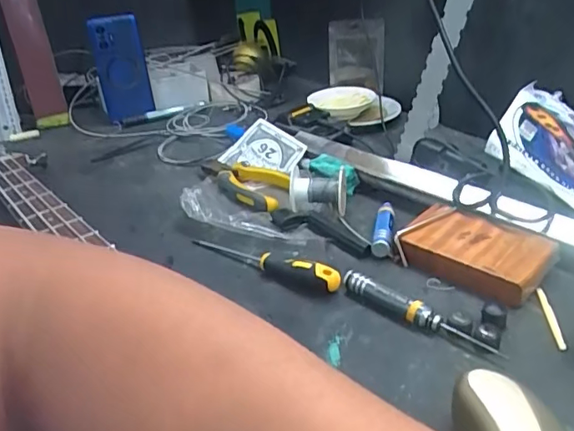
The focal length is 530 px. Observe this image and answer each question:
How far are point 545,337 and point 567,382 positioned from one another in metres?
0.04

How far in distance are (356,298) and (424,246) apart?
0.08m

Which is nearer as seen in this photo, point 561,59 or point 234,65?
point 561,59

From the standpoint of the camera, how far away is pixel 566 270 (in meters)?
0.46

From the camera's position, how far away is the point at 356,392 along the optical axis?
21.6 cm

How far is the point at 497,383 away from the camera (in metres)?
0.31

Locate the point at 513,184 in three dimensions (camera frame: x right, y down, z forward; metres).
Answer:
(0.211, -0.029, 0.488)

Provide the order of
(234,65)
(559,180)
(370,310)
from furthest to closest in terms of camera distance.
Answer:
(234,65), (559,180), (370,310)

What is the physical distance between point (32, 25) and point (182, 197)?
18.92 inches

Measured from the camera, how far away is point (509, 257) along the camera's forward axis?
441 millimetres

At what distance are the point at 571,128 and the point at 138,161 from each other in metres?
0.56

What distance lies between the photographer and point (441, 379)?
1.216ft

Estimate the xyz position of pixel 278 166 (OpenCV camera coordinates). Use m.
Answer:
(-0.011, -0.062, 0.669)

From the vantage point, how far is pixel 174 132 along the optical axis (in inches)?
32.51

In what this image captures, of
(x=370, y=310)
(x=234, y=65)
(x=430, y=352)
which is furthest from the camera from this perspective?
(x=234, y=65)

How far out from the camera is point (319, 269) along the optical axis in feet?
1.49

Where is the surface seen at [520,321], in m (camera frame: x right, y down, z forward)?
(0.184, 0.083, 0.412)

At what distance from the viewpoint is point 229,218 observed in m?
0.55

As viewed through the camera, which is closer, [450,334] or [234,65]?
[450,334]

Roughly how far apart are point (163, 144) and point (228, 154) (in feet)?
0.49

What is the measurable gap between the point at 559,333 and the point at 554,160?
0.21 meters

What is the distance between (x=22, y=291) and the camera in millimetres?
226

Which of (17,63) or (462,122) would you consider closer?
(462,122)
